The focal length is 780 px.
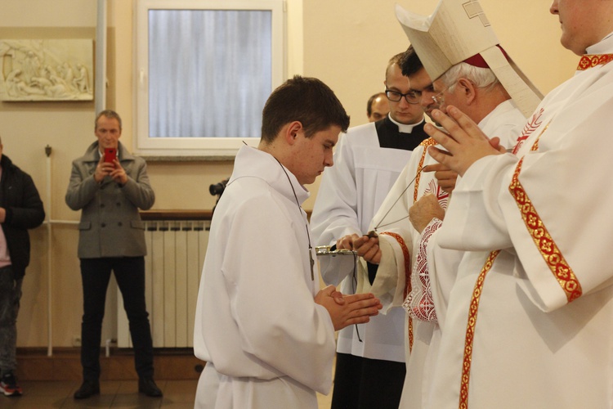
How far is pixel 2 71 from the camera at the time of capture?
593cm

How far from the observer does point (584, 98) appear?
158 cm

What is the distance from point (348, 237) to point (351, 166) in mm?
813

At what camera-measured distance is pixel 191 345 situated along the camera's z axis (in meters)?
5.95

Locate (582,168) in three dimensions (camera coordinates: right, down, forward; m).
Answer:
(0.53, -0.07, 1.51)

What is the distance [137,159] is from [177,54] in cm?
133

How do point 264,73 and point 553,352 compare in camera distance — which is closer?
point 553,352

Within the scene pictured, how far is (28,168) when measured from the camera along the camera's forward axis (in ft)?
19.7

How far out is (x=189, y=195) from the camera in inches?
246

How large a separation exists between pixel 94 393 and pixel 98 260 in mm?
919

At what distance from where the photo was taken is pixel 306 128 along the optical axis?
7.04ft

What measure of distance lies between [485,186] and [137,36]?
5126 mm

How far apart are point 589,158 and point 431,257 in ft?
2.00

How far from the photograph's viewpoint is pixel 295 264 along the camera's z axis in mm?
1961

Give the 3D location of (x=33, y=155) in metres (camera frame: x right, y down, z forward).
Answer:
(-2.10, -0.38, 6.00)

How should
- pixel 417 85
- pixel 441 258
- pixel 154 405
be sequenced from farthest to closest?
pixel 154 405, pixel 417 85, pixel 441 258

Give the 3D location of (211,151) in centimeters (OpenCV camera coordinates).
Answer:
(-77, -42, 629)

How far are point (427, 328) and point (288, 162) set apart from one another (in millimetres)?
648

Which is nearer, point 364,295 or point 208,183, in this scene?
point 364,295

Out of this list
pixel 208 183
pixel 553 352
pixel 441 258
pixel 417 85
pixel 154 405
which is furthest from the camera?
pixel 208 183

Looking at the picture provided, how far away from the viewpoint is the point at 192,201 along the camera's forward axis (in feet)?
20.5

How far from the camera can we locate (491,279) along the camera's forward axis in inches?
67.1

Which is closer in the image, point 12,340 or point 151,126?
point 12,340
